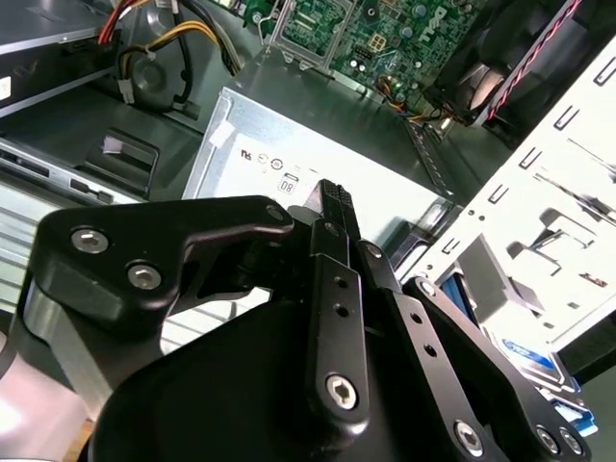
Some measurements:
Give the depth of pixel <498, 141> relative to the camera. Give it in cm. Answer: 21.0 cm
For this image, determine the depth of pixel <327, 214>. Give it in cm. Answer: 14.0 cm
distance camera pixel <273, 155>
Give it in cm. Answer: 20.4 cm
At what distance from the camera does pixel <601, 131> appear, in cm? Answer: 33.7 cm
